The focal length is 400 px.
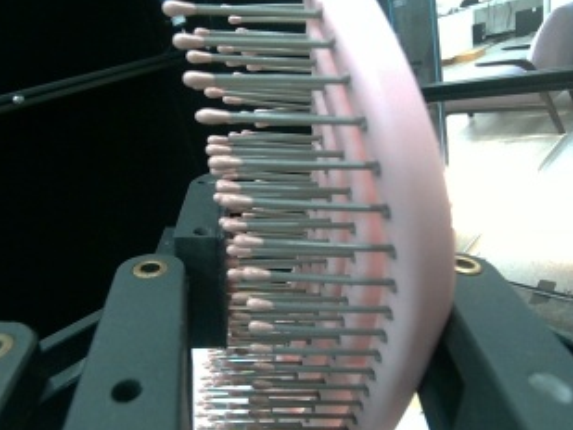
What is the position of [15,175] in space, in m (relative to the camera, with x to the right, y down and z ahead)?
(-0.697, -0.103, 0.979)

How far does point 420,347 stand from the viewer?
2.67 inches

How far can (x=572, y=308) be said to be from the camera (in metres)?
1.40

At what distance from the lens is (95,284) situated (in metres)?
1.16

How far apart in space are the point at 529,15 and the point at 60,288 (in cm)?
439.8

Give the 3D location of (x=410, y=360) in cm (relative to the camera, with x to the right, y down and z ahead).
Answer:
(2.1, 2.4, 6.9)

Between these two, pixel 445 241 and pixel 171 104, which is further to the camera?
pixel 171 104

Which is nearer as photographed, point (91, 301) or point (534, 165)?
point (91, 301)

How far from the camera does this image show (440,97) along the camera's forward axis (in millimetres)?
985

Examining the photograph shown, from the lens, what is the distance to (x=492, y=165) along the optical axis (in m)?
2.62

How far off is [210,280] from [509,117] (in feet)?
12.82

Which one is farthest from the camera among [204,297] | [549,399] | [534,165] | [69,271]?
[534,165]

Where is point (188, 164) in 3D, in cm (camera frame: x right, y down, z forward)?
(-32.2, -16.6, 129.3)

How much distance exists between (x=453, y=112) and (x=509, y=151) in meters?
0.62

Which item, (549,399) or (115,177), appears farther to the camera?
(115,177)

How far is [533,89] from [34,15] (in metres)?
1.16

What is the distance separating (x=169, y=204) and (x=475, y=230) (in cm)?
144.8

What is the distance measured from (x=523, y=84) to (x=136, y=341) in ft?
3.31

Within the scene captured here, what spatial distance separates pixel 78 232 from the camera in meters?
1.11

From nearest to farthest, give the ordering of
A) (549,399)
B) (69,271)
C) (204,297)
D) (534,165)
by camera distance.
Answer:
(549,399), (204,297), (69,271), (534,165)

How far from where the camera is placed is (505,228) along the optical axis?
1928mm

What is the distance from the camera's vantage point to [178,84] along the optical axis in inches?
48.52

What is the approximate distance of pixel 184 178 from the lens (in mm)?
1294
